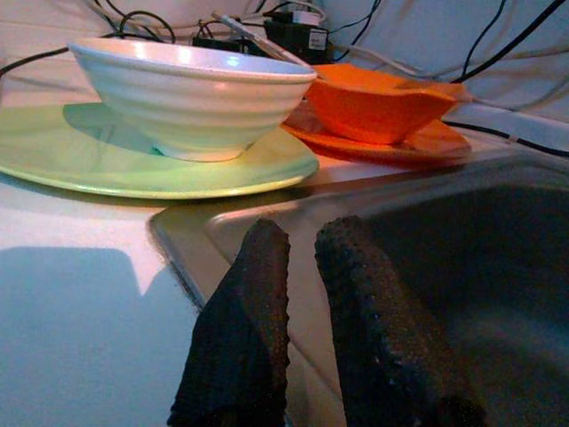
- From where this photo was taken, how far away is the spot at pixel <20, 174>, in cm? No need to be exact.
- around 17 cm
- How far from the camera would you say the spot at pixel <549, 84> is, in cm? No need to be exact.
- around 42 cm
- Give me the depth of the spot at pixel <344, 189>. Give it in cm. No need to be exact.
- around 24 cm
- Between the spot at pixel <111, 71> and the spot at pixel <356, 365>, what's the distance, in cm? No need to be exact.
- around 18 cm
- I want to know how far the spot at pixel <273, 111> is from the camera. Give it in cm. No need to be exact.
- around 21 cm
